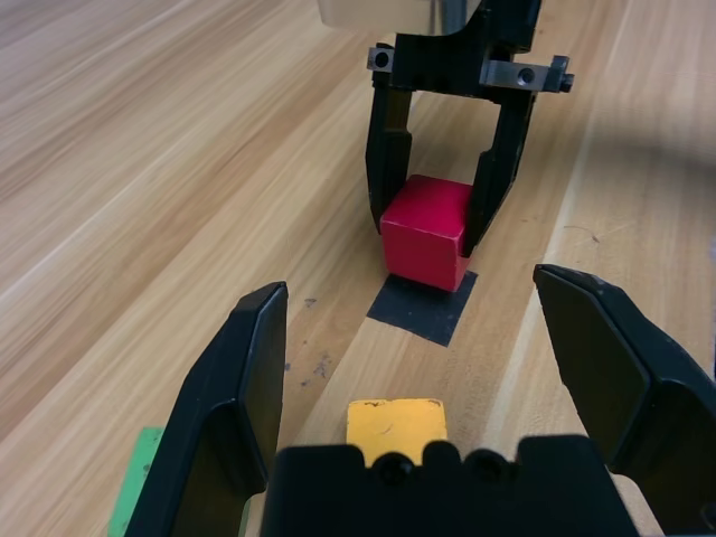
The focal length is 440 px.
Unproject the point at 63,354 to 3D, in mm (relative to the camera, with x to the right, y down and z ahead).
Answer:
(-170, 48, 253)

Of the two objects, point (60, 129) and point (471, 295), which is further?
point (60, 129)

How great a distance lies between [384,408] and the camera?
18.0cm

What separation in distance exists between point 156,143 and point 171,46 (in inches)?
6.00

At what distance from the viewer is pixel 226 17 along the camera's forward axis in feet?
1.599

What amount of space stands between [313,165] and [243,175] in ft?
0.178

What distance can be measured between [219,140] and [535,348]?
28.7 centimetres

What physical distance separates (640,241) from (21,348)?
378 millimetres

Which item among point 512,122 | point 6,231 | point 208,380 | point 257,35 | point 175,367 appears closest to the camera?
point 208,380

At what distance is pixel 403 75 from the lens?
0.199 meters

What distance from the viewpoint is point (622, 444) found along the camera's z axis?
8.2cm

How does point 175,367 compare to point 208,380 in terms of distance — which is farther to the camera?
point 175,367

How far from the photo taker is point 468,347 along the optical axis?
0.791 ft

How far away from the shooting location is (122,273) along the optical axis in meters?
0.287

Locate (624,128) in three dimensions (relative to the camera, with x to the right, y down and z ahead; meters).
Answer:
(0.205, -0.110, 0.337)

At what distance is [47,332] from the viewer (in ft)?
0.860

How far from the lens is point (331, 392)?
0.756ft

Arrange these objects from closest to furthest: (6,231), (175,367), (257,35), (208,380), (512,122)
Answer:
(208,380)
(512,122)
(175,367)
(6,231)
(257,35)

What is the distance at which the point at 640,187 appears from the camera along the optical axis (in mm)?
299

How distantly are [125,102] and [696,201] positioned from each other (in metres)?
0.458

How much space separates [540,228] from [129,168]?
0.311m

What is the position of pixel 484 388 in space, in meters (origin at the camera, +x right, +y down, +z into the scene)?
(0.065, 0.061, 0.227)
